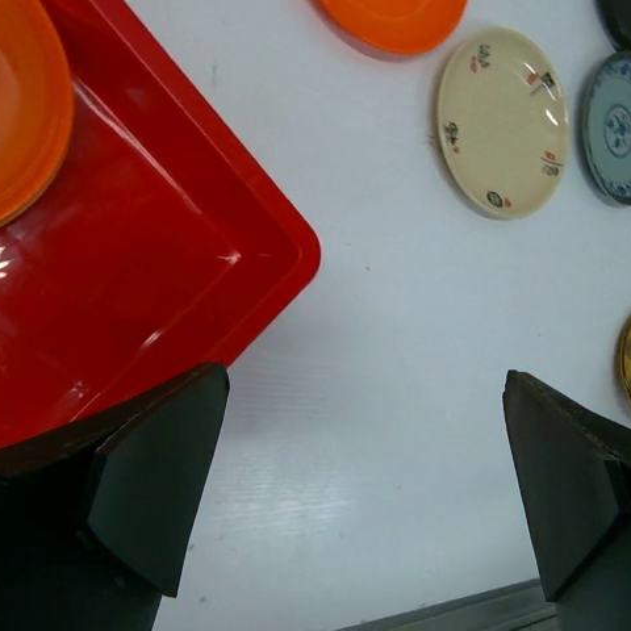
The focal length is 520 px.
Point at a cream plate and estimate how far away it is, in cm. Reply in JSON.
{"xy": [504, 121], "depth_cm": 43.9}
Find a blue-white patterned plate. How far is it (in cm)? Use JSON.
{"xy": [626, 118], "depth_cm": 53.0}
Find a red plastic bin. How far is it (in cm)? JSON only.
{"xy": [162, 250], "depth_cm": 30.1}
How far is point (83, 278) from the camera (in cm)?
28.0
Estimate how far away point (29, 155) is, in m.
0.22
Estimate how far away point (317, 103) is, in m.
0.35
